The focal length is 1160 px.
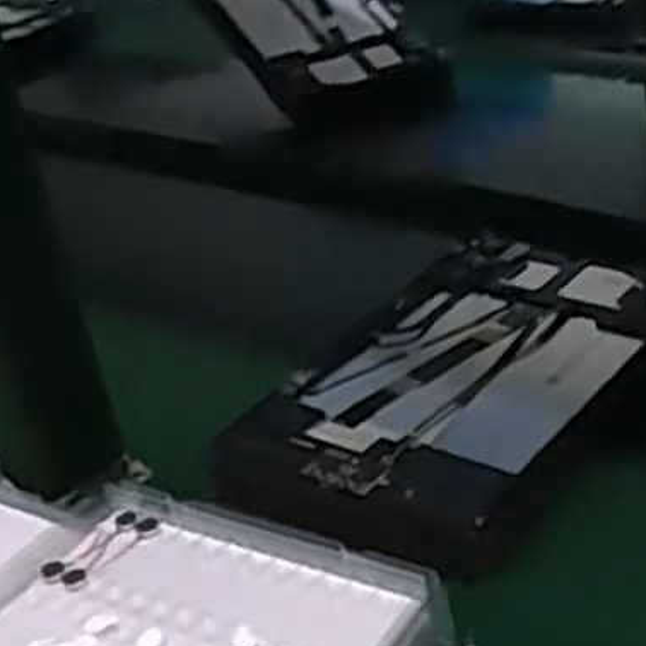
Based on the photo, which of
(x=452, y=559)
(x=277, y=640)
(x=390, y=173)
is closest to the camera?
(x=277, y=640)

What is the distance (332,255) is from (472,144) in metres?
0.316

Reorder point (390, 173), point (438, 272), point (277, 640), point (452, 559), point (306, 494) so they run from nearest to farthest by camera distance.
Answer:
1. point (277, 640)
2. point (452, 559)
3. point (306, 494)
4. point (438, 272)
5. point (390, 173)

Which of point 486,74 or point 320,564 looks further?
point 486,74

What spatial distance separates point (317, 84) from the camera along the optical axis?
3.380ft

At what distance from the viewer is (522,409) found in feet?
1.777

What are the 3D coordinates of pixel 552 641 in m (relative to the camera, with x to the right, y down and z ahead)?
(0.086, 0.120, 0.426)

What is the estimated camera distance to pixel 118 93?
4.672ft

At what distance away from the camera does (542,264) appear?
2.184 ft

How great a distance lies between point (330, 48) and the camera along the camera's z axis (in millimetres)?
1059

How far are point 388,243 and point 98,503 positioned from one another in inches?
21.66

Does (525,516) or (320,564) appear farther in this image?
(525,516)

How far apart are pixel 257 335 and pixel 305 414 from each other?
0.476 meters

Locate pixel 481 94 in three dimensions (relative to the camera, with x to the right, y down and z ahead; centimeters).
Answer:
(15.7, -22.5, 115.5)

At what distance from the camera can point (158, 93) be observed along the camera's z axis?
1435mm

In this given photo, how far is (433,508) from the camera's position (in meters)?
0.483

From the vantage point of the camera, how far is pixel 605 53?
1.124 metres

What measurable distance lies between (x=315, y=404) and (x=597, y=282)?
18.3cm

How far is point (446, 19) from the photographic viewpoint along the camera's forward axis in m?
1.135

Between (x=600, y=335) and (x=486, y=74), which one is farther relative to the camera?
(x=486, y=74)

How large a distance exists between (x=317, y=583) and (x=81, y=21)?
1104mm

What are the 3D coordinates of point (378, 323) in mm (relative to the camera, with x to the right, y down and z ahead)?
(30, 1, 628)

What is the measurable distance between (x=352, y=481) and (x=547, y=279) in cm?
21.1
